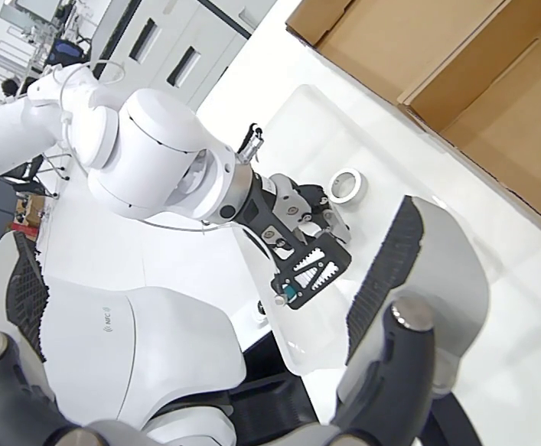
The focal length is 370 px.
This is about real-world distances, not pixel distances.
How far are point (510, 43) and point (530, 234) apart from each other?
193mm

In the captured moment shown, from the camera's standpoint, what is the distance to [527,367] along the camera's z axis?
312 millimetres

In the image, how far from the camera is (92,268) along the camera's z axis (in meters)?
3.02

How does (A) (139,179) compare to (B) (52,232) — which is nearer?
(A) (139,179)

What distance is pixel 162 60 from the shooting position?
38.64 inches

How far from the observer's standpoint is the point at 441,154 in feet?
1.39

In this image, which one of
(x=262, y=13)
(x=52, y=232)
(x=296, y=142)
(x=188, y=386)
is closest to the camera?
(x=188, y=386)

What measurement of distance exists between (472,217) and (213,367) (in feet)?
1.26

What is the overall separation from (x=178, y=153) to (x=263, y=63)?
0.54m

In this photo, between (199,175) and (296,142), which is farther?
(296,142)

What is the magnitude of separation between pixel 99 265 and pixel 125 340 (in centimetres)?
279.5

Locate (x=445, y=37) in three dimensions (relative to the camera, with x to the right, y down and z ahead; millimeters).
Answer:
(212, -227, 463)

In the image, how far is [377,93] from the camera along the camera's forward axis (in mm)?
499

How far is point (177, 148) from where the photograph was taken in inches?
11.21

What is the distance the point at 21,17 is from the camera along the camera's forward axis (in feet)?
15.24

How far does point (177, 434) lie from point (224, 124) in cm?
60.6

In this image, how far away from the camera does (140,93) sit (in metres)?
0.28

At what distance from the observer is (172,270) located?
2.01 meters

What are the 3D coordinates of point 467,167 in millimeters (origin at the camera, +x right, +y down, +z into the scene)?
(197, -57, 394)

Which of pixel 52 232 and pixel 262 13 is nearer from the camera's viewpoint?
pixel 262 13

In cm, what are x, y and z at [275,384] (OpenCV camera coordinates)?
(0.1, 25.8, 59.4)

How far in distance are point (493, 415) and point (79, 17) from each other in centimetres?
485.3

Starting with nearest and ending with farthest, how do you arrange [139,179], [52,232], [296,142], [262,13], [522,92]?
1. [139,179]
2. [522,92]
3. [296,142]
4. [262,13]
5. [52,232]
